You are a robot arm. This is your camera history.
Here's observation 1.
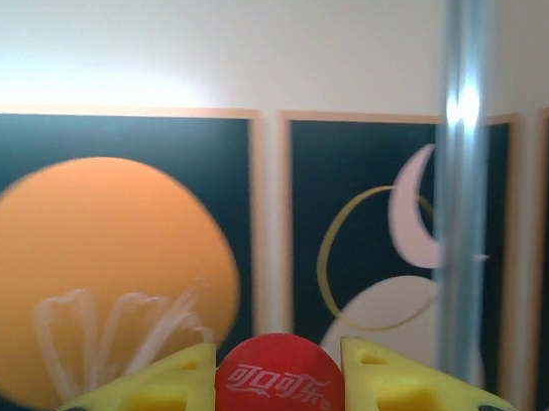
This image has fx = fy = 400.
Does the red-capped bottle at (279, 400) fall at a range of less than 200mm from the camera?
Yep.
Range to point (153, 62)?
394mm.
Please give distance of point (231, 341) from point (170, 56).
310mm.
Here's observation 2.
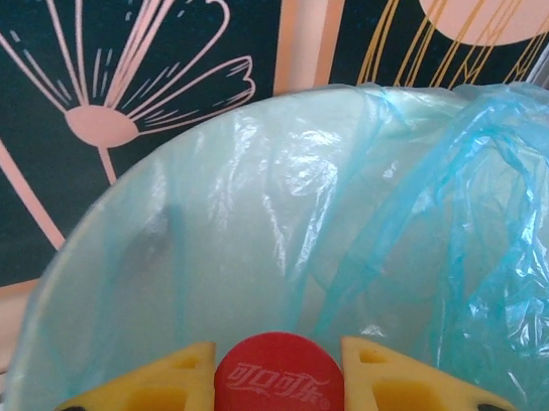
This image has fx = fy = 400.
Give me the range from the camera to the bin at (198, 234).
180mm.
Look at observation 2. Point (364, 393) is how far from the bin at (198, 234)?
126mm.
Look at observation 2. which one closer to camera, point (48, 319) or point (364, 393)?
Point (364, 393).
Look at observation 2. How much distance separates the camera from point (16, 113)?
225mm.
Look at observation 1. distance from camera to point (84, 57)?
372mm.
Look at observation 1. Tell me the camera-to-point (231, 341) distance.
443mm.
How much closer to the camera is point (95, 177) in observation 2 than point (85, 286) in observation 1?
111mm.
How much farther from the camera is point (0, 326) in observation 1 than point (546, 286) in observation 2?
162mm.
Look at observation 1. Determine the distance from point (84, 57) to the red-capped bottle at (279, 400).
390mm.
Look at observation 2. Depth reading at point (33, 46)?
206mm.
